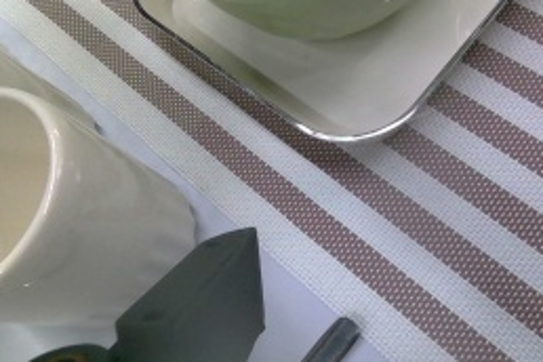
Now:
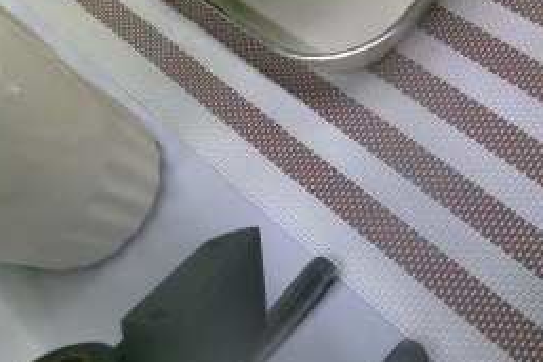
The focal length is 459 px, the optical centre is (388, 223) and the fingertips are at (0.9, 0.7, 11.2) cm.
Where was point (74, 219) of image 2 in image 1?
[125, 288]
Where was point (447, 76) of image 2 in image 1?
[455, 150]
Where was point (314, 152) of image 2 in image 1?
[336, 218]
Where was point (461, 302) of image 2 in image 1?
[471, 358]
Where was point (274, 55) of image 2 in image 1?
[297, 131]
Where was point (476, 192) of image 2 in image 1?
[483, 257]
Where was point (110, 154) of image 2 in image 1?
[158, 229]
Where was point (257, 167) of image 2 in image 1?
[284, 231]
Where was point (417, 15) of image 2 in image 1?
[427, 96]
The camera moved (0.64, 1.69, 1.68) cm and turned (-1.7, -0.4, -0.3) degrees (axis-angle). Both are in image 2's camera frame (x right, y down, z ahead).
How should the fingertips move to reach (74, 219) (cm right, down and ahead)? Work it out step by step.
In image 1: (125, 288)
Lens distortion: small
Corrected for the turn = (125, 288) rotated by (1.7, 0.4, 0.3) degrees = (130, 273)
Disparity in x = 130 - 74 = 56 px
Pixels from centre = 130 - 388 = -258 px
Depth = (focal length · move right - pixels from centre · move ahead) / disparity = (459 · 0.64 - (-258) · 1.68) / 56 = (293.76 - (-433.44)) / 56 = 727.2 / 56 = 13.0 cm
Right of the camera = (x - centre x) · depth / focal length = (74 - 388) · 13.0 / 459 = -8.9 cm
Down from the camera = (y - centre y) · depth / focal length = (219 - 223) · 13.0 / 459 = -0.1 cm
Offset = (right, down, depth) - fingertips = (-8.9, -0.1, 13.0) - (0.9, 0.7, 11.2) = (-9.8, -0.8, 1.8) cm
Between the fingers? no
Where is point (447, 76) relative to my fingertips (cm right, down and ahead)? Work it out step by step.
In image 1: (455, 150)
Lens distortion: small
Corrected for the turn = (455, 150) rotated by (1.7, 0.4, 0.3) degrees = (459, 136)
Disparity in y = 136 - 76 = 60 px
Pixels from centre = 136 - 223 = -87 px
Depth = (focal length · move down - pixels from centre · move ahead) / disparity = (459 · 1.69 - (-87) · 1.68) / 60 = (775.71 - (-146.16)) / 60 = 921.87 / 60 = 15.4 cm
Right of the camera = (x - centre x) · depth / focal length = (447 - 388) · 15.4 / 459 = 2.0 cm
Down from the camera = (y - centre y) · depth / focal length = (76 - 223) · 15.4 / 459 = -4.9 cm
Offset = (right, down, depth) - fingertips = (2.0, -4.9, 15.4) - (0.9, 0.7, 11.2) = (1.1, -5.6, 4.2) cm
Between the fingers? no
